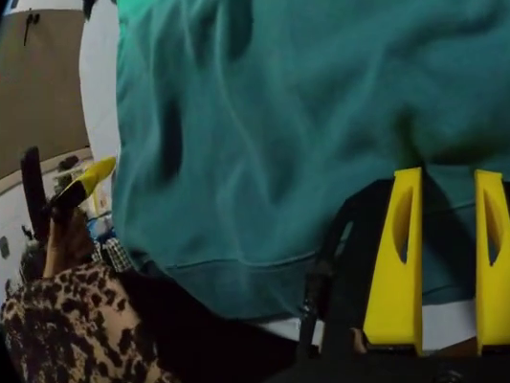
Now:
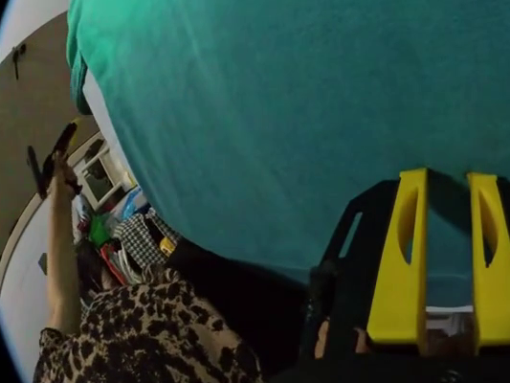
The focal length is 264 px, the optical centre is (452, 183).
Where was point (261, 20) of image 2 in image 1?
out of view
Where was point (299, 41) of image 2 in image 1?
[299, 9]
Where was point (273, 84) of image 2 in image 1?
[265, 46]
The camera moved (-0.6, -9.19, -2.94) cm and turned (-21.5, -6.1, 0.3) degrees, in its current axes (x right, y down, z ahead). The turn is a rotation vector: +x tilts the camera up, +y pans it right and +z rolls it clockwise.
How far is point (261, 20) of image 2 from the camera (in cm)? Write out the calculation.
In image 1: out of view, so can't triangulate
Depth by eye ≈ 12.8 cm
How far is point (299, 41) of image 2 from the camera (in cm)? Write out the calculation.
In image 1: (299, 9)
Lens distortion: too large to triangulate
Depth by eye ≈ 13.8 cm
